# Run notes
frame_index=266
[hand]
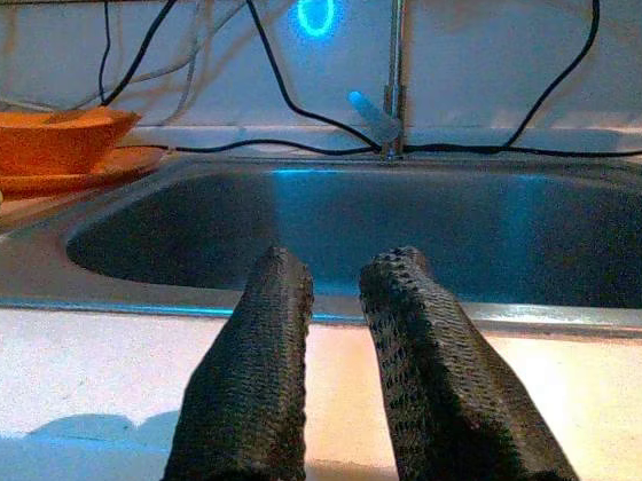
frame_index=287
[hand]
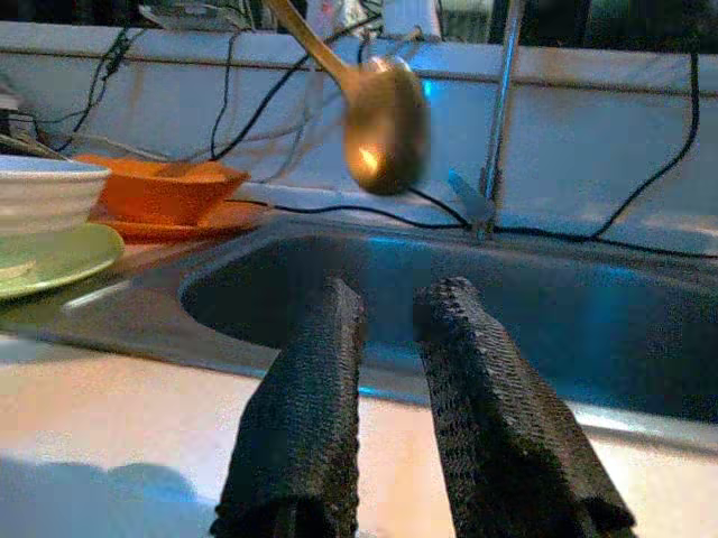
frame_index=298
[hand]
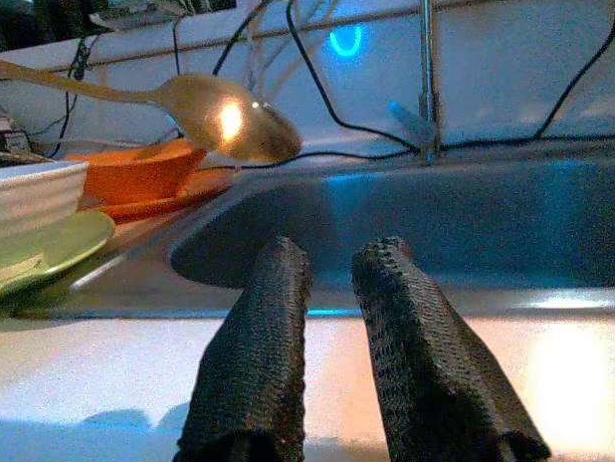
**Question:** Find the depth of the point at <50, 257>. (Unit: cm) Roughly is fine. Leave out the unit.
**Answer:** 26

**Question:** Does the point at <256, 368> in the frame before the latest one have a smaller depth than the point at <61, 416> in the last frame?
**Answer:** no

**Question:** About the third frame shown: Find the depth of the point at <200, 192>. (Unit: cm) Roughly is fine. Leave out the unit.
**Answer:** 44

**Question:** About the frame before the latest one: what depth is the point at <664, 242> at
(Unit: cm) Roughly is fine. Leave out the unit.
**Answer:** 56

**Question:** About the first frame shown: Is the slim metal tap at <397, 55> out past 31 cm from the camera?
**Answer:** yes

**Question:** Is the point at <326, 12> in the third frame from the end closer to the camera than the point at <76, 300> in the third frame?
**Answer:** no

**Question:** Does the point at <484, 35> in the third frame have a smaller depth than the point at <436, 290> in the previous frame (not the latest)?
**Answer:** no

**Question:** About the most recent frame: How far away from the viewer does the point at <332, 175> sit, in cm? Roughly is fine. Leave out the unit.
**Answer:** 53

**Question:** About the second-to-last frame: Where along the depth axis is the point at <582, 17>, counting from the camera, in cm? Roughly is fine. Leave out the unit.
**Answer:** 57

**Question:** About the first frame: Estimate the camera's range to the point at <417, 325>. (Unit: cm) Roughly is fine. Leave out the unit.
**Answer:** 7

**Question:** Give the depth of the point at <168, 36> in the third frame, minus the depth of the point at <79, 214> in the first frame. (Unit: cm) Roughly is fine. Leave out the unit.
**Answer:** 25

